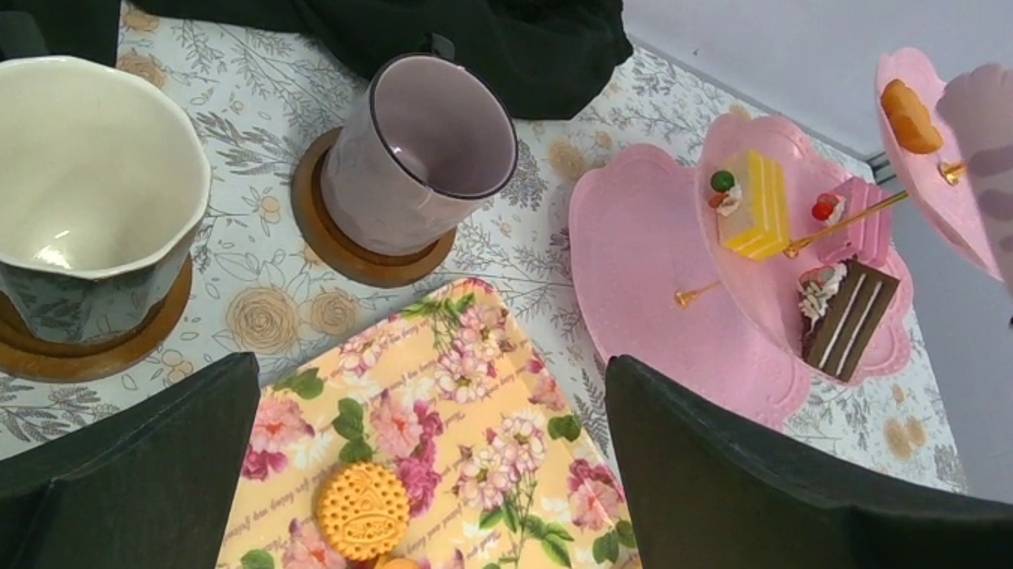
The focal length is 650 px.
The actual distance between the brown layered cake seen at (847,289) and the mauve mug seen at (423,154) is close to two hundred seventy-two millimetres.
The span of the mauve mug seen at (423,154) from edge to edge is eighty millimetres.
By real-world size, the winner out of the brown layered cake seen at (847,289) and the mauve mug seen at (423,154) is the mauve mug.
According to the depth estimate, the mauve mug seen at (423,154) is four hundred one millimetres from the camera.
